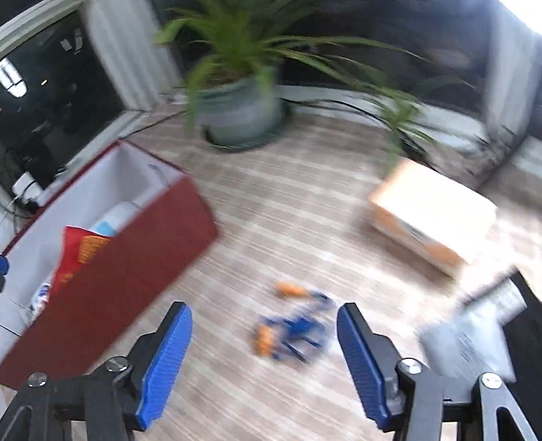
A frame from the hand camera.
**Question:** Where along the depth axis is the point at (x=68, y=151), counting from the camera? A rough figure will do.
**Answer:** 21 inches

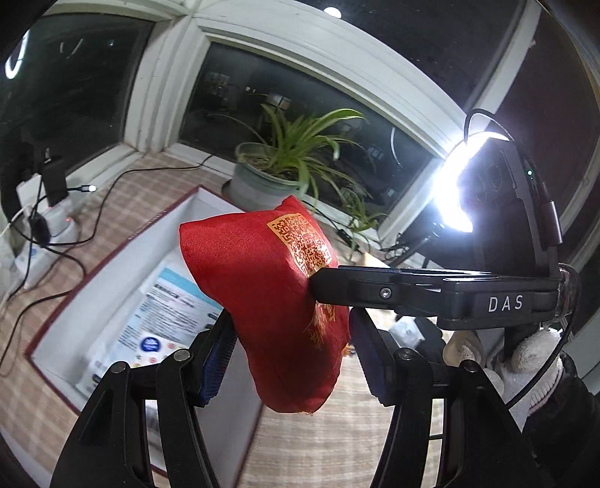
**Question:** Where along the depth axis is the point at (x=358, y=333), counting from the camera? A rough figure will do.
**Answer:** 4 inches

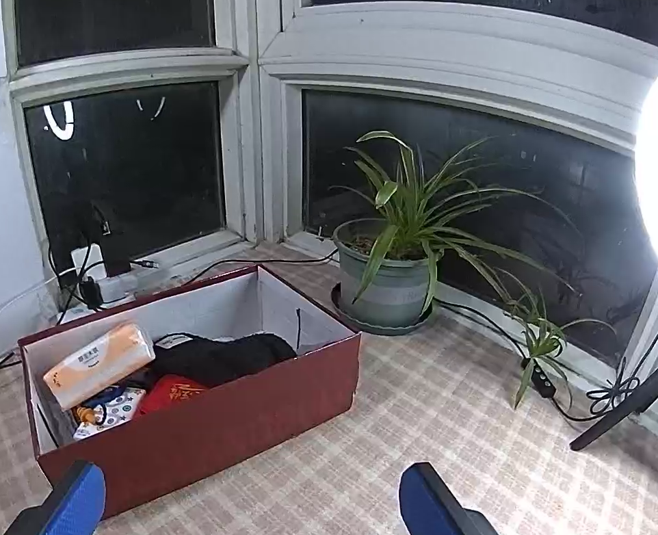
**Question:** Where along the depth axis is the point at (x=606, y=436), counting from the camera? A rough figure will do.
**Answer:** 17 inches

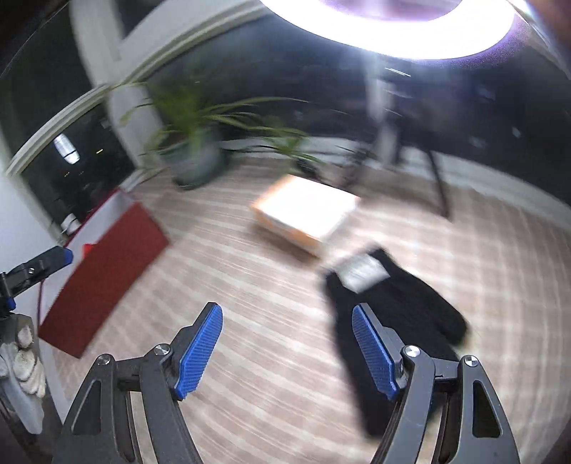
**Question:** Where along the depth axis is the point at (x=389, y=316), counting from the camera? A rough figure will do.
**Answer:** 7 inches

